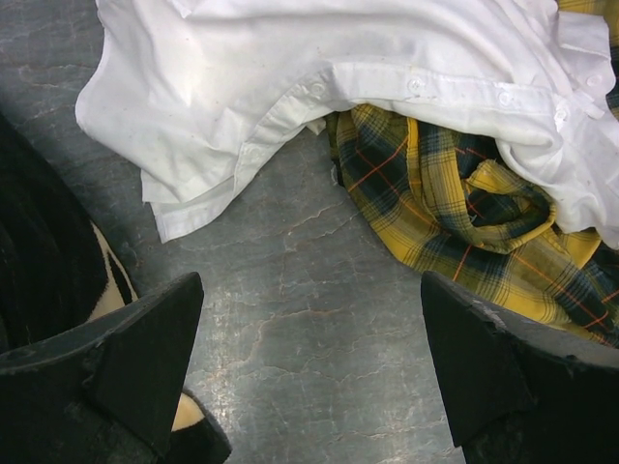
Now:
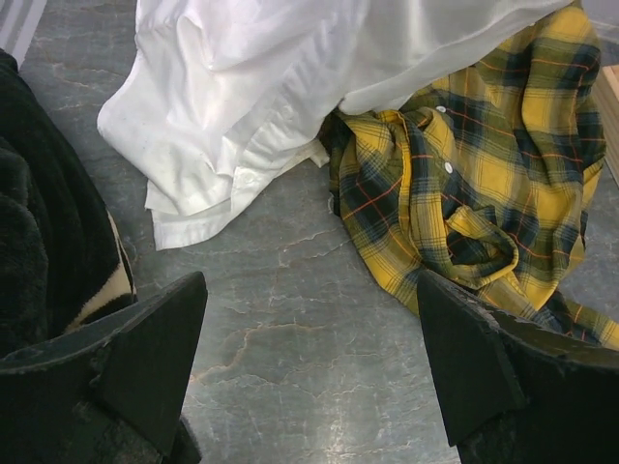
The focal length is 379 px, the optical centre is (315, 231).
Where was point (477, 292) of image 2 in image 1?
[507, 256]
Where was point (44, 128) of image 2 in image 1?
[4, 150]
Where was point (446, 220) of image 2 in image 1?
[466, 179]
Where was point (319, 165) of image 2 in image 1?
[317, 133]
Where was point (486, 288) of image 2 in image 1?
[518, 250]
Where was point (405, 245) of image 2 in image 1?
[420, 212]
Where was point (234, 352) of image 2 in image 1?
[250, 346]
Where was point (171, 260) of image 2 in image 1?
[173, 260]
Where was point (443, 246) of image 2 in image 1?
[463, 210]
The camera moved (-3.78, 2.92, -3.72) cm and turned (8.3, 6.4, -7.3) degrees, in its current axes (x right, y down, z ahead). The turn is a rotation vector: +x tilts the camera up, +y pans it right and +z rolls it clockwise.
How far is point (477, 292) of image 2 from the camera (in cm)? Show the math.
In image 1: (507, 256)
Lens distortion: small
Without the rotation = (507, 256) rotated by (-8.3, -6.4, 7.3) degrees = (452, 331)
Shift in y = 331 - 292 = 39 px
Pixels from centre = 331 - 231 = 100 px
Depth = (focal length * move down - pixels from centre * move ahead) / shift = (379 * 2.92 - 100 * (-3.72)) / 39 = (1106.68 - (-372)) / 39 = 1478.68 / 39 = 37.9 cm
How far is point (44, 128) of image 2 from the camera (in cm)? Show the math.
In image 1: (4, 150)
Lens distortion: small
Without the rotation = (4, 150) rotated by (-8.3, -6.4, 7.3) degrees = (-52, 156)
Shift in x = -52 - 44 = -96 px
Pixels from centre = -52 - 315 = -367 px
Depth = (focal length * move right - pixels from centre * move ahead) / shift = (379 * (-3.78) - (-367) * (-3.72)) / (-96) = (-1432.62 - 1365.24) / (-96) = -2797.86 / (-96) = 29.1 cm
